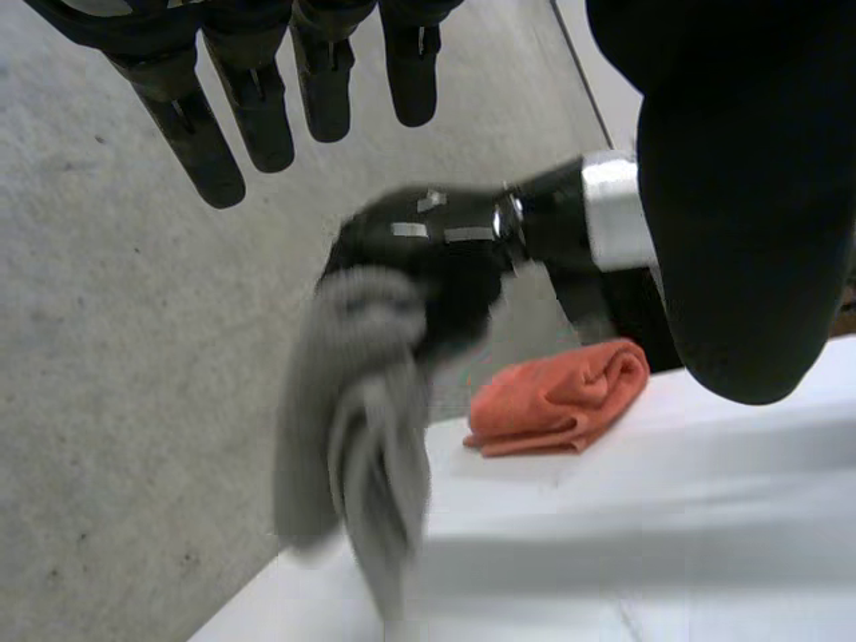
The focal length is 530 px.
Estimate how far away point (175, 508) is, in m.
0.630
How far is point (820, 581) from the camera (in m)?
0.316
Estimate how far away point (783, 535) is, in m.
0.359
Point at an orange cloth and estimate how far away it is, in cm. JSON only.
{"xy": [562, 396], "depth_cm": 60.3}
